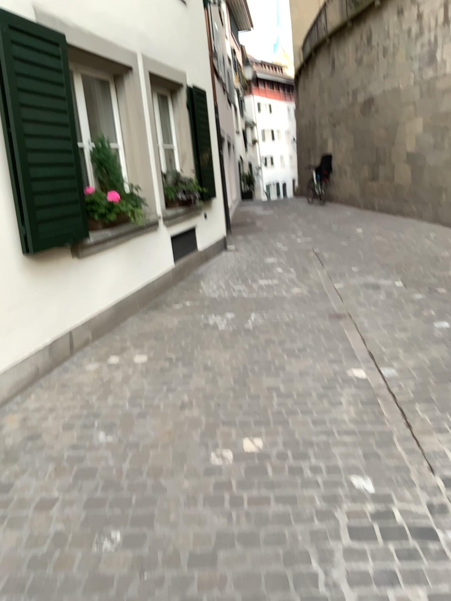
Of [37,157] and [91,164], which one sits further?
[91,164]

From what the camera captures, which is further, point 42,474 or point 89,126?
point 89,126

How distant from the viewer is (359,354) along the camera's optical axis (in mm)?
3742

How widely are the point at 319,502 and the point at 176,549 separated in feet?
2.11

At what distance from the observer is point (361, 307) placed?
15.7 ft

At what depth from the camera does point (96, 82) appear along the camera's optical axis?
4855mm

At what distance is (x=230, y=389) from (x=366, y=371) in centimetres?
96

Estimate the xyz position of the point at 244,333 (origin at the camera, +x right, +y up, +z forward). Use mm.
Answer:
(152, -295, 4297)

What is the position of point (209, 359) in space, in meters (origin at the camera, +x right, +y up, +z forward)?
(-0.13, -0.45, 3.80)

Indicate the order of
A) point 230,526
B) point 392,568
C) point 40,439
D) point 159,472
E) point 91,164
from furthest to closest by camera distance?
point 91,164
point 40,439
point 159,472
point 230,526
point 392,568

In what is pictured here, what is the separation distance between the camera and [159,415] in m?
2.97

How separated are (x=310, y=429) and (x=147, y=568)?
1.19m

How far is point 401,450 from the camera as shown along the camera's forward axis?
8.23ft

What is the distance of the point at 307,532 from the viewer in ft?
6.57

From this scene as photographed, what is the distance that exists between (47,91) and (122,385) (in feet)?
6.82

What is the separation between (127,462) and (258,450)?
2.17 feet

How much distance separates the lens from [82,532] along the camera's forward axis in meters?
2.06

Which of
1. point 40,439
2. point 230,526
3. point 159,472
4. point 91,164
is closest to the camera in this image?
point 230,526

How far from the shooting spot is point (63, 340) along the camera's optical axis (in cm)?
384

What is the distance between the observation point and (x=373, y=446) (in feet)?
8.42

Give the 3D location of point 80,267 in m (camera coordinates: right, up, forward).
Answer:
(-1.19, 0.25, 4.11)

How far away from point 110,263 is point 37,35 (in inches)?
75.5

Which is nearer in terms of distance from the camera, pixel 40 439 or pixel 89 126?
pixel 40 439
